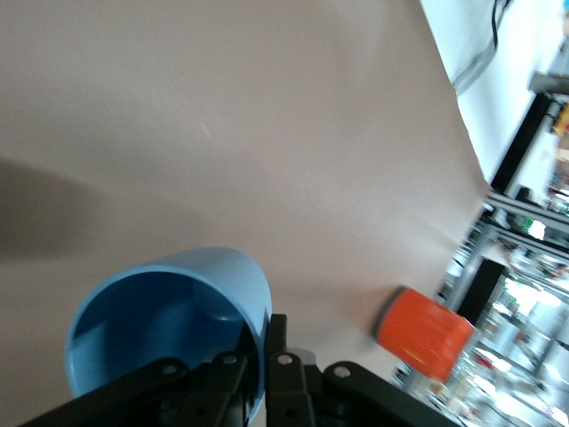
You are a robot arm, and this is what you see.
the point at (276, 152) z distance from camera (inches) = 15.4
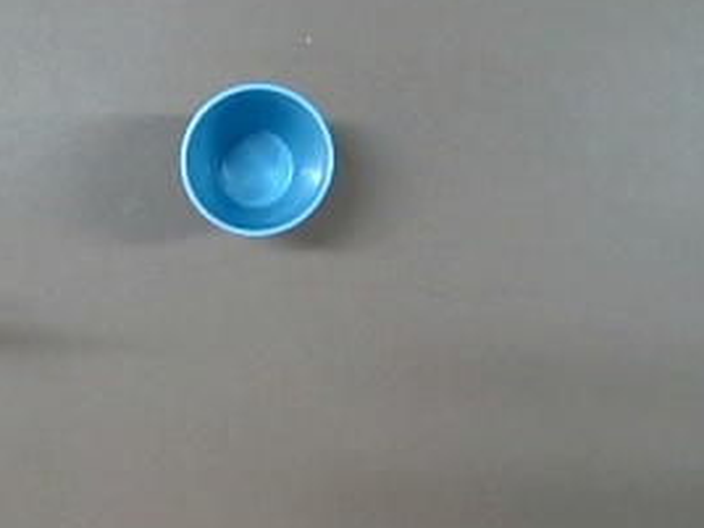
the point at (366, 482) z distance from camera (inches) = 25.8
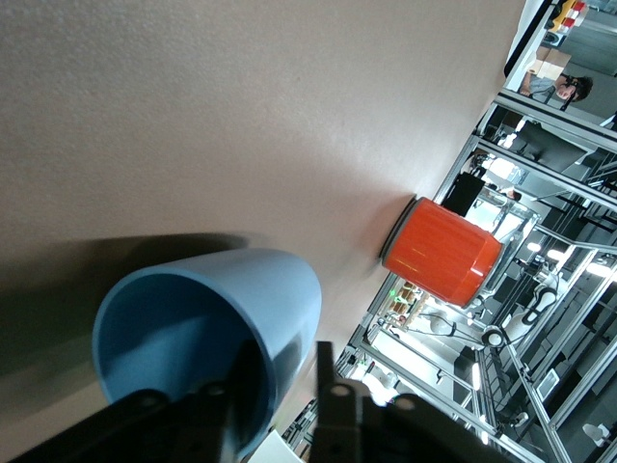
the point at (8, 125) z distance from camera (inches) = 3.4
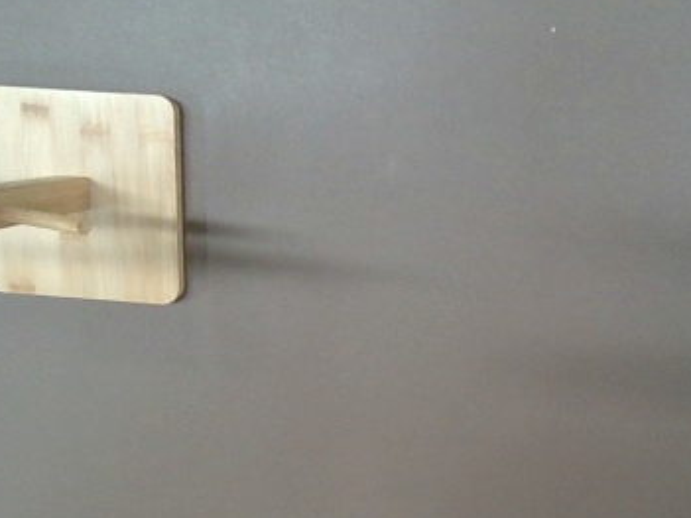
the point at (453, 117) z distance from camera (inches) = 22.5
